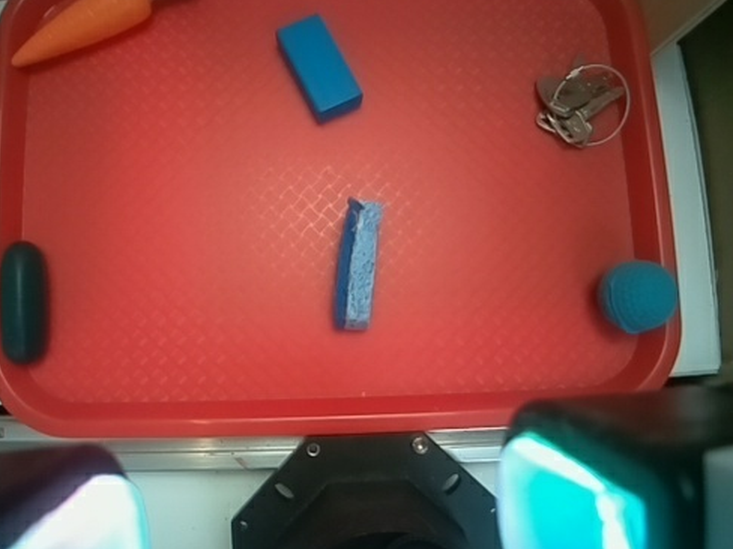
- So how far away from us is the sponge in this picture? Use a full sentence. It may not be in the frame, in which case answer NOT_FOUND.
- The z-distance from the camera to the sponge is 10.4 inches.
